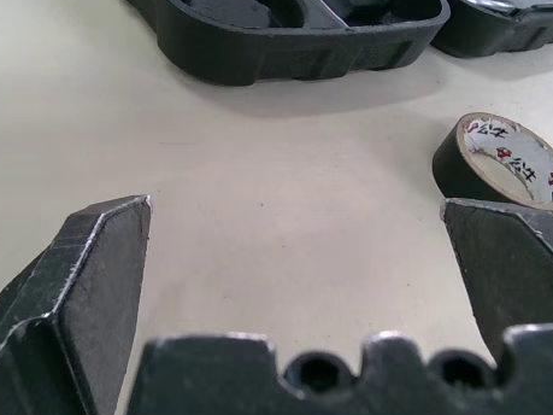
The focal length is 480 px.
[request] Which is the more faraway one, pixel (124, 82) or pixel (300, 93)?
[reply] That would be pixel (300, 93).
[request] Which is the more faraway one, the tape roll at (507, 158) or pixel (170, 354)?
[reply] That would be the tape roll at (507, 158).
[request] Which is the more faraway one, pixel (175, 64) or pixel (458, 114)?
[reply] That would be pixel (458, 114).
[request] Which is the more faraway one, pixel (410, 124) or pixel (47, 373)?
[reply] That would be pixel (410, 124).
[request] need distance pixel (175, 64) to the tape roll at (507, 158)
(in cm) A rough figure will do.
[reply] They're about 15 centimetres apart.
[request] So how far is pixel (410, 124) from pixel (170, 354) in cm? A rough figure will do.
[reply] About 19 centimetres.
